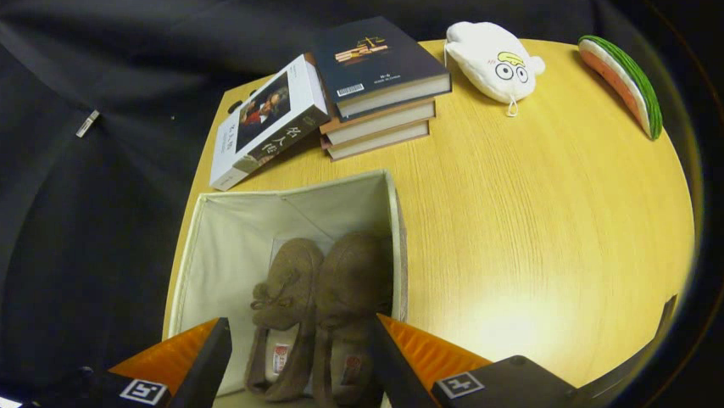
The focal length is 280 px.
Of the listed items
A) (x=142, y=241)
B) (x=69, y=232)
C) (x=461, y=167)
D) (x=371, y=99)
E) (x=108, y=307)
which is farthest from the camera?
(x=142, y=241)

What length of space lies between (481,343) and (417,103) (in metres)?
0.356

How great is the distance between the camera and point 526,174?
356mm

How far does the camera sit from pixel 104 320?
47.3cm

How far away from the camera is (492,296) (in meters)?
0.297

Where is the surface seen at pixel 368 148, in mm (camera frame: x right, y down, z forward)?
(12, -100, 428)

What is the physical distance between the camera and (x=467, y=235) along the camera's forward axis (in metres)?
0.341

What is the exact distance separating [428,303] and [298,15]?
2.354 ft

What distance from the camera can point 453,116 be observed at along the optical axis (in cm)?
43.3

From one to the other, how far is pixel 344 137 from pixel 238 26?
48.2cm

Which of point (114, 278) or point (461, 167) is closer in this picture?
point (461, 167)

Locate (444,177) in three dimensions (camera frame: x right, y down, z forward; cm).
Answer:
(12.0, -4.3, 38.8)

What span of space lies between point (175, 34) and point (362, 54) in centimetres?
51.6

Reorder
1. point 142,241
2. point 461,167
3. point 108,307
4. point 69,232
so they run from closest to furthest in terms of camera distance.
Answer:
point 461,167, point 69,232, point 108,307, point 142,241

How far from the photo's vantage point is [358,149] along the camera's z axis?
42.6 cm

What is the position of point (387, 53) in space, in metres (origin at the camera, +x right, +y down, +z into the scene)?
(0.052, -0.257, 0.364)

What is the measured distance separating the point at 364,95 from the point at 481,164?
0.199 m

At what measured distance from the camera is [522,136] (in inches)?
15.08

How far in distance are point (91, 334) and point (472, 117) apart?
1103 mm

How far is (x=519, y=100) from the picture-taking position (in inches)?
16.18

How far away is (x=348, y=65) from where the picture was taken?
0.367 metres

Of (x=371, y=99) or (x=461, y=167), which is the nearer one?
(x=371, y=99)
